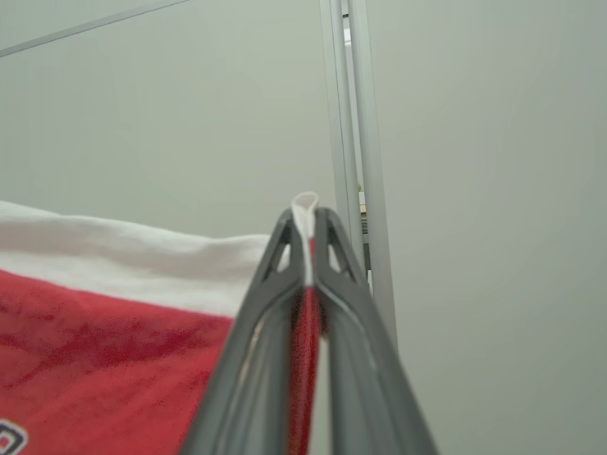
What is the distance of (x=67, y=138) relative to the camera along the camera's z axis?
3.066 ft

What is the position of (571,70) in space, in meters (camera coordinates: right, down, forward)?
(0.407, -0.238, 0.578)

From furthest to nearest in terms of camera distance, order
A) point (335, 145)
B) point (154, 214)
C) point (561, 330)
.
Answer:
point (154, 214), point (335, 145), point (561, 330)

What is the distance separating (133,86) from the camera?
0.890 meters

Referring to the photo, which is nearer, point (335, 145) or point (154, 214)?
point (335, 145)

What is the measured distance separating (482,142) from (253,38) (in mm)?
496

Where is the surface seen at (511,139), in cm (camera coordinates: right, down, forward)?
(32.3, -13.6, 60.7)

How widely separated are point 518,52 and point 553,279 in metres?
0.357

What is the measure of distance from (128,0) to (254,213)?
0.625 metres

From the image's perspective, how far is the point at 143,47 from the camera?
2.926ft

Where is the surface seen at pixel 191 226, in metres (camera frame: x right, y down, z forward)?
(-0.223, -0.003, 0.804)

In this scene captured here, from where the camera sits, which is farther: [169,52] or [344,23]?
[169,52]

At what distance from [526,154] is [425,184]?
0.157 meters

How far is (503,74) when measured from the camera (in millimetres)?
617

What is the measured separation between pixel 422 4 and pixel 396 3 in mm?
46

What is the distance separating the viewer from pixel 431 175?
2.140 feet

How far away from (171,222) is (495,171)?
0.606 m

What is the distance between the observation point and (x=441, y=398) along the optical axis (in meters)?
0.621

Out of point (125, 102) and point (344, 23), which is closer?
point (344, 23)

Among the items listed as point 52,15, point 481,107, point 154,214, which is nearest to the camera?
point 481,107

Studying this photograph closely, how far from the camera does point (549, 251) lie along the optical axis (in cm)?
57.7

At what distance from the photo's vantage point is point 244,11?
2.678 ft

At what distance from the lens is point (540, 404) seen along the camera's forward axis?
0.569m
